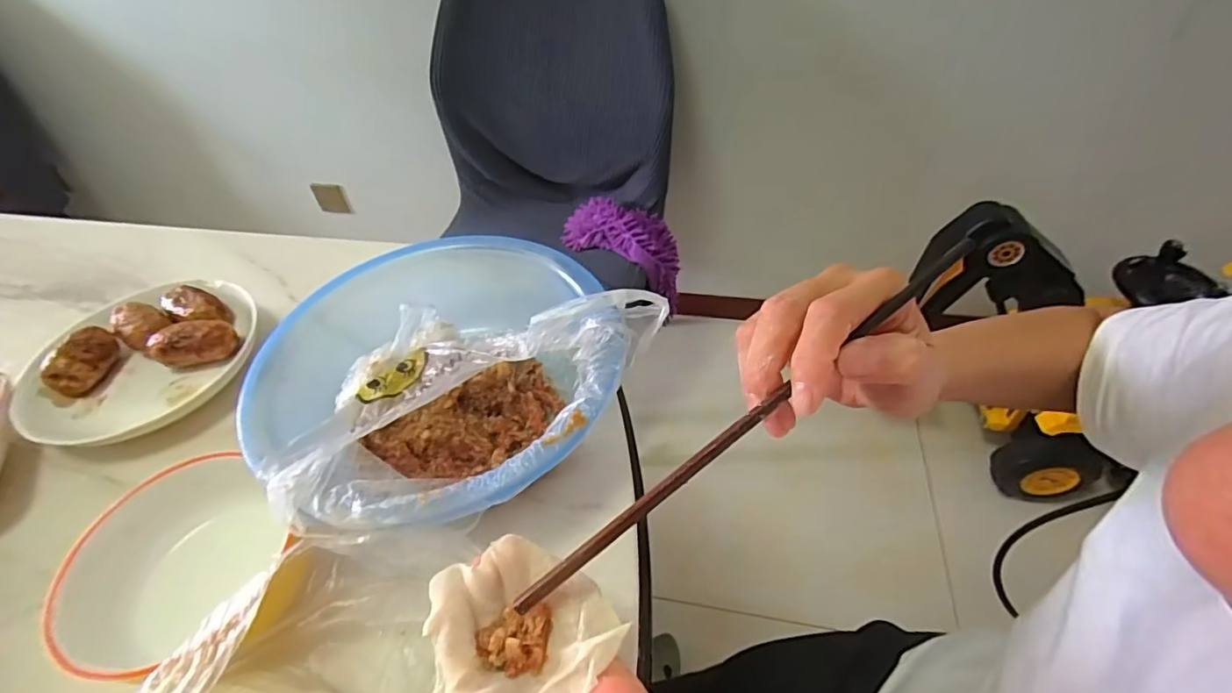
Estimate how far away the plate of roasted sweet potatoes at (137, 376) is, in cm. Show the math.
Edges: (9, 416), (258, 316)
Real size ~ 23.0 cm
Size in pixels = sqrt((258 - 9)**2 + (416 - 316)**2) = 268 px
Focal length ~ 550 px
Depth = focal length * real size / size in pixels = 550 * 23.0 / 268 = 47.2 cm
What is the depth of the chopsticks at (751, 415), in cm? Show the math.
Edges: (512, 611), (973, 240)
Real size ~ 25.7 cm
Size in pixels = sqrt((973 - 512)**2 + (611 - 240)**2) = 592 px
Depth = focal length * real size / size in pixels = 550 * 25.7 / 592 = 23.9 cm
